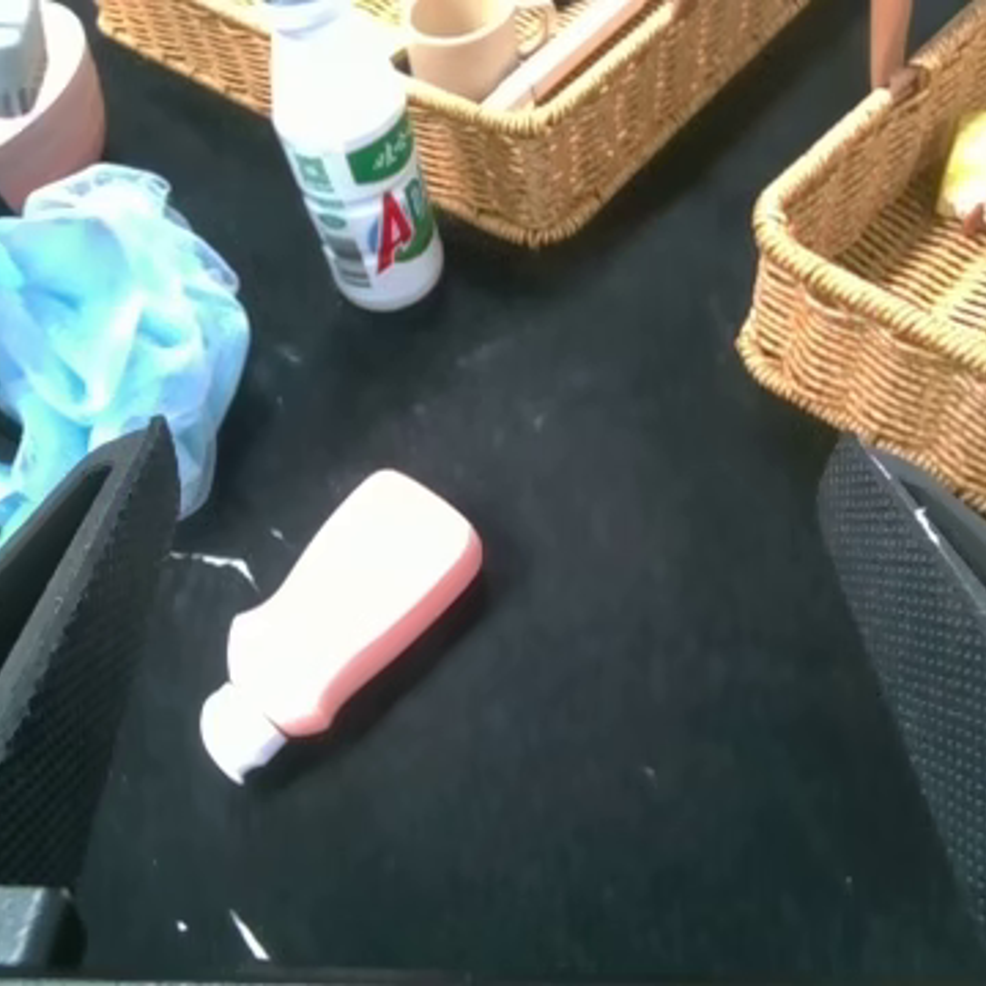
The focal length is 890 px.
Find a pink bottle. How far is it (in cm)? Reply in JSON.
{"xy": [387, 571], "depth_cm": 30.8}
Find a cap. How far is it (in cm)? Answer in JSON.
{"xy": [239, 738], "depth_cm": 29.4}
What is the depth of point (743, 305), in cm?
36.3
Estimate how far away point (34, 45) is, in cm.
29.2
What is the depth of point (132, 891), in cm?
29.7
